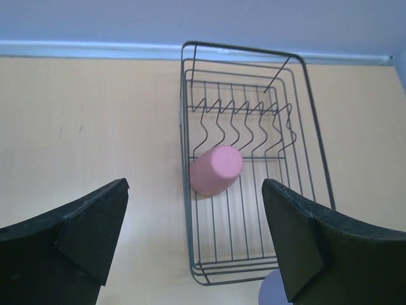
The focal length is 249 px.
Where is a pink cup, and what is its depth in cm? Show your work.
Location: (216, 170)
Endpoints: (200, 155), (231, 185)
Span in the image = sqrt((231 - 200)^2 + (185 - 155)^2) = 43 px
True span ≈ 6.6 cm
Distance from the camera = focal length * true span / span in the image = 249 * 6.6 / 43 = 38.2 cm
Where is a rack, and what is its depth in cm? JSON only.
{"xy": [184, 127], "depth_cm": 50.1}
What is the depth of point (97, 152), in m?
0.458
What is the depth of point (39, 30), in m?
0.467
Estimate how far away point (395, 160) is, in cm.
61.1
